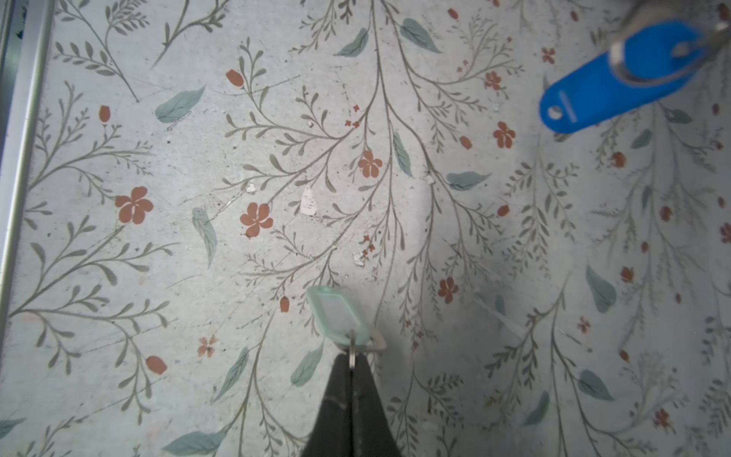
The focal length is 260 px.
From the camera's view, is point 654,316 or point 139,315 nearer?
point 139,315

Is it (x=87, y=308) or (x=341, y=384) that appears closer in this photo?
(x=341, y=384)

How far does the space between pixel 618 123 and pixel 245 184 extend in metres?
0.265

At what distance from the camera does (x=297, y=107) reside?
0.507 ft

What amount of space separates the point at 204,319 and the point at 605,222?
26.9 centimetres

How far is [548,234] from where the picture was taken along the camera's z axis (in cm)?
17.5

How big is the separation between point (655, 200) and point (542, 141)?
0.100 metres

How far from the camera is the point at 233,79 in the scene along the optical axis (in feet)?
0.491

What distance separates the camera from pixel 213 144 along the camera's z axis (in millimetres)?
146

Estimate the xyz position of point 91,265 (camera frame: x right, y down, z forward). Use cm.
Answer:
(-13.6, 2.1, 13.4)

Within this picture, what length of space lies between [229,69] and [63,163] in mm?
98

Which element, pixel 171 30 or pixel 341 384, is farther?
pixel 171 30

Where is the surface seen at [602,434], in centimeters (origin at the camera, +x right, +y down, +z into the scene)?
(16.8, 13.3, 17.2)

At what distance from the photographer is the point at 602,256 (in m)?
0.180

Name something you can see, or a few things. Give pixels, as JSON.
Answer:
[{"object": "pale key", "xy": [336, 316]}, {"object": "blue key", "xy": [617, 79]}]

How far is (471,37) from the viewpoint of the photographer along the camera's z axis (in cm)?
17.5

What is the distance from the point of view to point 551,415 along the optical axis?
167mm

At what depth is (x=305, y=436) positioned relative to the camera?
0.144m
